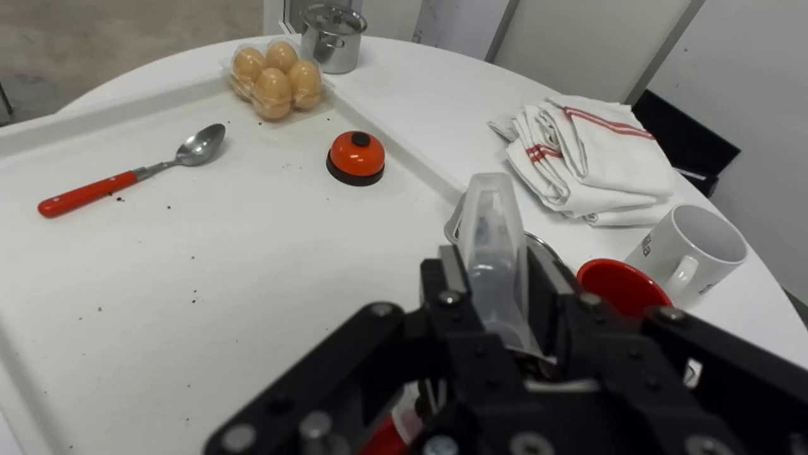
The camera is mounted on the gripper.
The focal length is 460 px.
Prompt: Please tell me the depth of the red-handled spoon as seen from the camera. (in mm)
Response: In camera coordinates, the red-handled spoon has a depth of 502 mm.

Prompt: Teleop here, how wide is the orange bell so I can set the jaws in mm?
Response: Edge to edge, the orange bell spans 65 mm.

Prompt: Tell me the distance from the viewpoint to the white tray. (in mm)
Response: In camera coordinates, the white tray has a depth of 452 mm.

